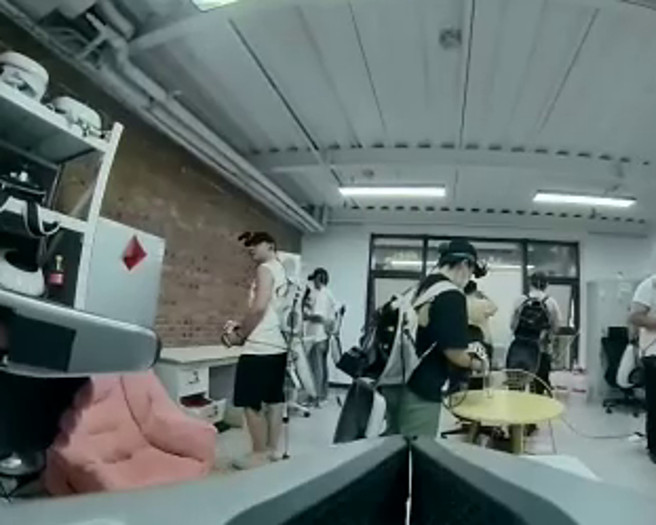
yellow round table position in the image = x=507, y=410
